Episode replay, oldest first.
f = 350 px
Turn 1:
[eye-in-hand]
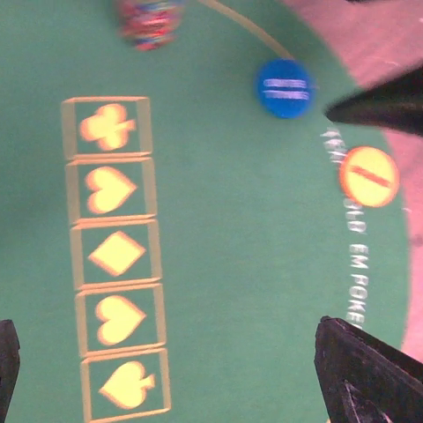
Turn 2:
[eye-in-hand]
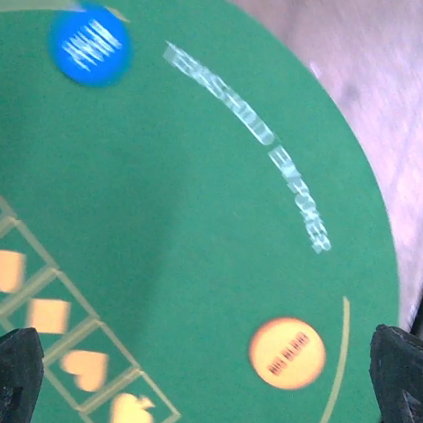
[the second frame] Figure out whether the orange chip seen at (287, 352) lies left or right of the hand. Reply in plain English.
Compared with the jaws, the orange chip seen at (287, 352) is off to the right.

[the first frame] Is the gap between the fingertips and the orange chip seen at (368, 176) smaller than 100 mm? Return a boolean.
false

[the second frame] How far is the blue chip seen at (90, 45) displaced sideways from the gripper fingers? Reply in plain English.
The side offset from the fingertips to the blue chip seen at (90, 45) works out to 73 mm to the left.

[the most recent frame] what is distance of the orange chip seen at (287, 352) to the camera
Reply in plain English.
The distance from the camera to the orange chip seen at (287, 352) is 239 mm.

